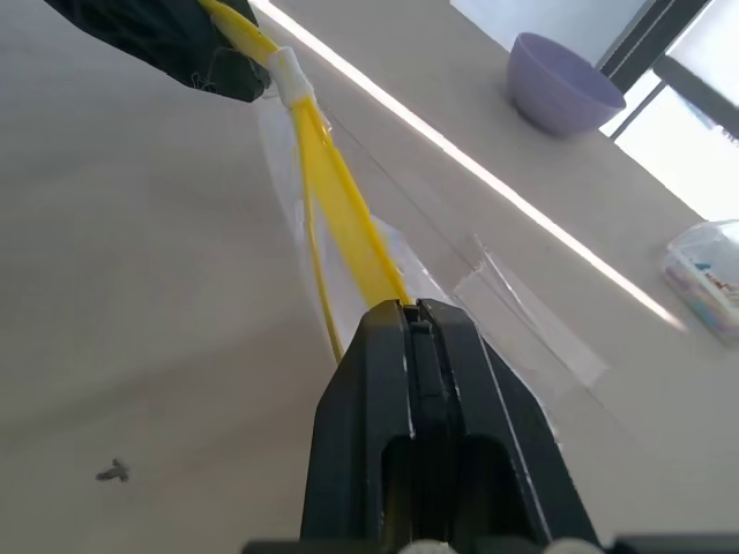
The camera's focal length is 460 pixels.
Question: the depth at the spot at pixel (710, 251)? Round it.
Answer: The camera is 40 cm from the spot at pixel (710, 251).

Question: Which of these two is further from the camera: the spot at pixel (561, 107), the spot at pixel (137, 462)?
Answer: It would be the spot at pixel (561, 107).

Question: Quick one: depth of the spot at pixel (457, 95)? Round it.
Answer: I'd say 45 cm.

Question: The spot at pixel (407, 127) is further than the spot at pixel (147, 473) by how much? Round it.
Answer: About 22 cm further away.

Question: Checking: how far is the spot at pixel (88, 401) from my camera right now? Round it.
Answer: Somewhere near 15 cm.

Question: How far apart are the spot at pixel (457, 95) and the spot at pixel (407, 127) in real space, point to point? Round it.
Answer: My estimate is 12 cm.

